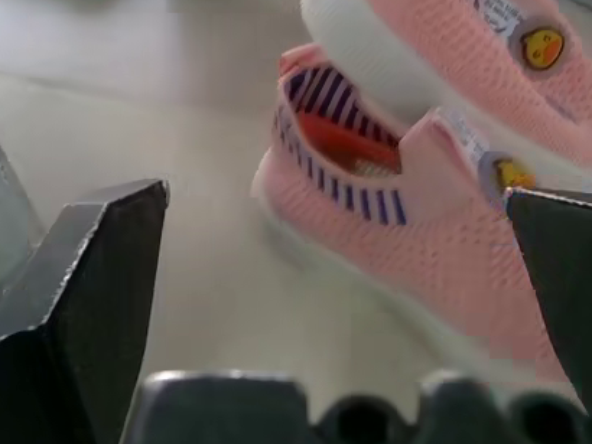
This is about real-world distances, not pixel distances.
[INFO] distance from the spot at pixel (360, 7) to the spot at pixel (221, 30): 17.6 cm
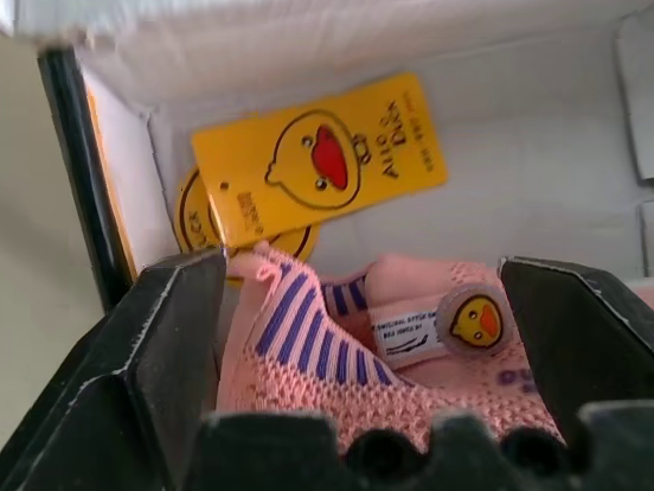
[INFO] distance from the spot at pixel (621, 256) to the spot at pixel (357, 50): 12.5 cm
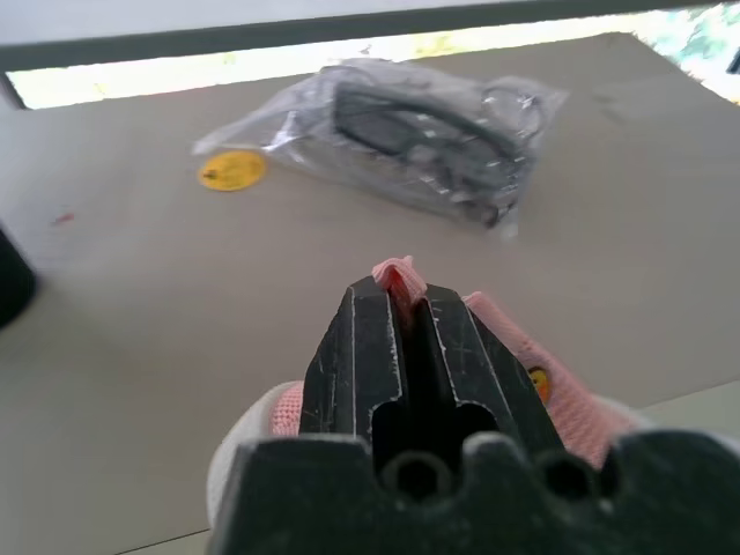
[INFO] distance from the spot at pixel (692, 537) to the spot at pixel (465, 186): 26.1 cm
